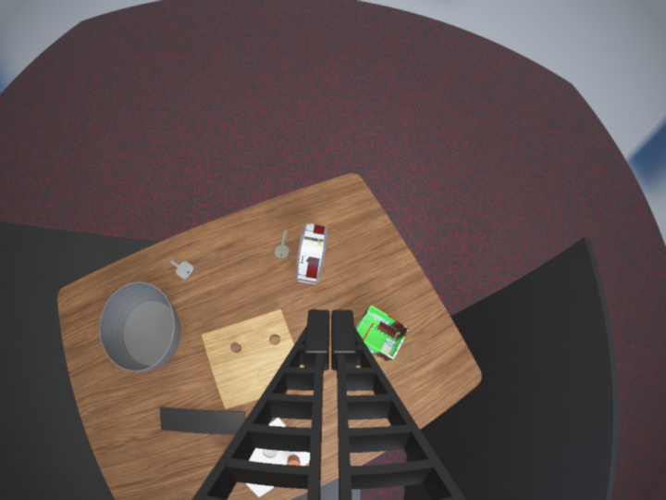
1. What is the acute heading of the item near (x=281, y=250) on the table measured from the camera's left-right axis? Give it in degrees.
85
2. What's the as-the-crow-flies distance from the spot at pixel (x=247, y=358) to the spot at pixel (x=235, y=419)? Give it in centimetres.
9
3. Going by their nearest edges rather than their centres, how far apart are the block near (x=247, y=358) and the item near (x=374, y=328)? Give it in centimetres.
8
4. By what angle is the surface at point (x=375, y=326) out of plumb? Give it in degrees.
90
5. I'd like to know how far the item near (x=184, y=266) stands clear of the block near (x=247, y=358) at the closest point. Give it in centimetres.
10
